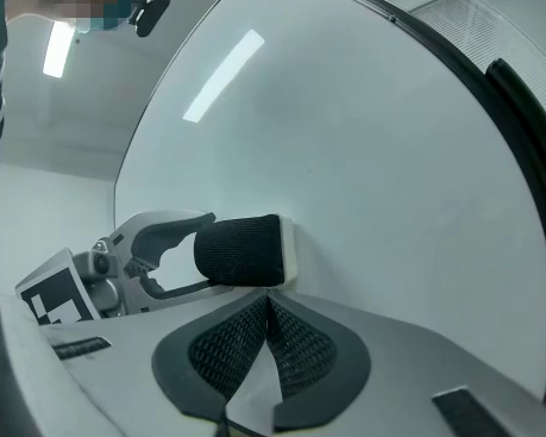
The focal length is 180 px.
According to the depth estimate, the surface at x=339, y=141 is 124 mm from the camera.
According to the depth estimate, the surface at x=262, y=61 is 168 mm from the camera.
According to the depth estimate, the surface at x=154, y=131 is 392 mm from the camera.
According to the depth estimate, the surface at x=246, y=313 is 86 mm from the camera.
